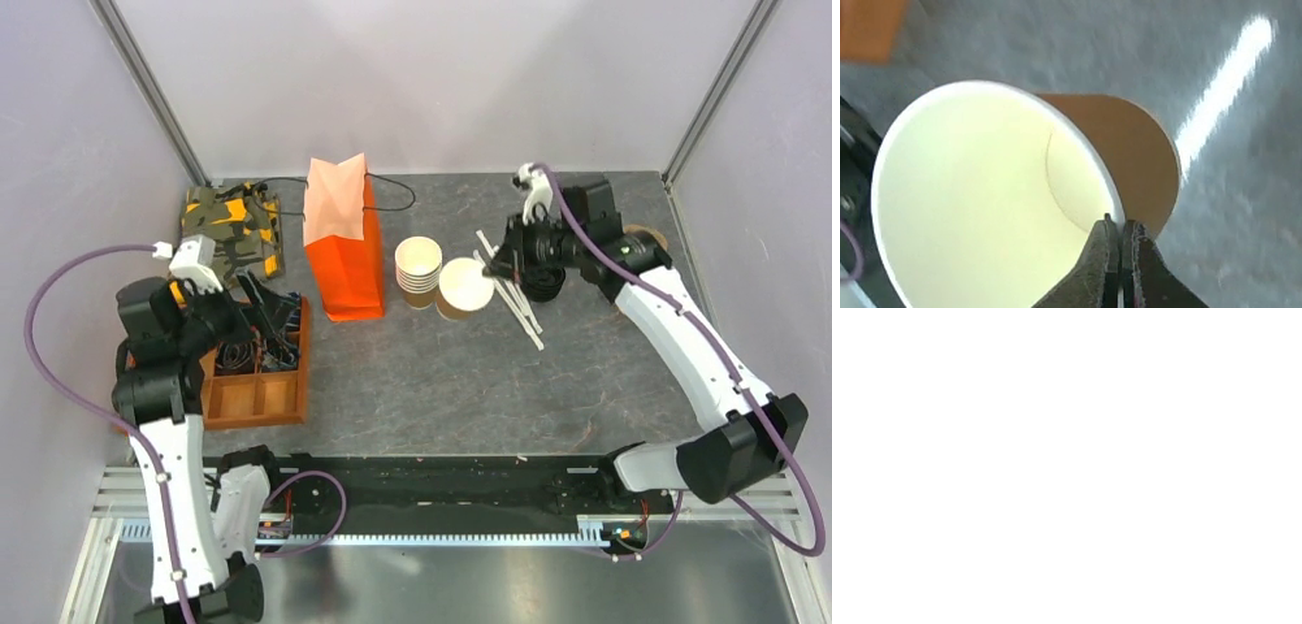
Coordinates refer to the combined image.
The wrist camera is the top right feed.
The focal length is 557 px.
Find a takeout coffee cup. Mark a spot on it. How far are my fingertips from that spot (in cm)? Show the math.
Where the fingertips would meet: at (1123, 235), depth ≈ 14.9 cm
Takeout coffee cup: at (965, 200), depth ≈ 19.9 cm
Ahead = object depth - fingertip depth = 19.9 - 14.9 = 5.0 cm
Right of the fingertips ≈ -5.7 cm
Down from the fingertips ≈ -0.5 cm
Distance = √(ahead² + right² + down²) = √(5.0² + (-5.7)² + (-0.5)²) = 7.6 cm
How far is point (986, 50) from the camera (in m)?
0.437
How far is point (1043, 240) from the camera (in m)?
0.219
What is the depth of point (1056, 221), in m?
0.229
